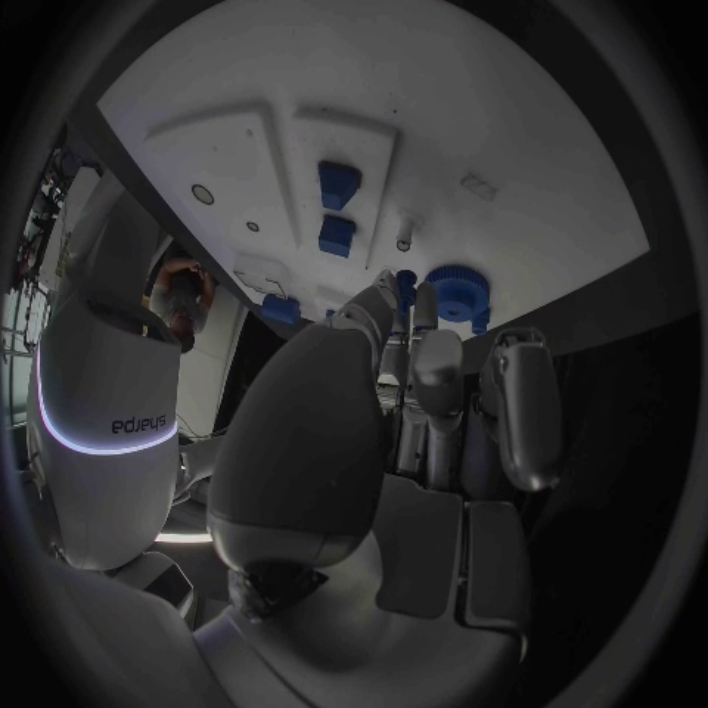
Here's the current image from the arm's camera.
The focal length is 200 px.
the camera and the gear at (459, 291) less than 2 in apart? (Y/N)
N.

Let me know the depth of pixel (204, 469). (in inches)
16.5 in.

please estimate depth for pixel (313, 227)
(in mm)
142 mm.

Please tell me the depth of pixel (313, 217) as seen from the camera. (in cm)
13.1 cm.

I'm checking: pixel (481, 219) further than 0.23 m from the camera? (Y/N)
N.

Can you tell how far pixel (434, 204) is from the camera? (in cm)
10.5 cm.

